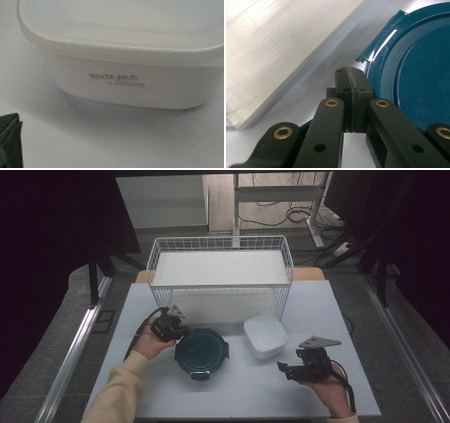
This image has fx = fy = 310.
The camera's distance to the spot at pixel 61,99 is greater than its distance to the spot at pixel 178,23 by 0.06 meters.
Going straight from the white container near 141,24 to the spot at pixel 204,141 covers 0.08 meters.
The image puts the white container near 141,24 at a depth of 0.14 meters.
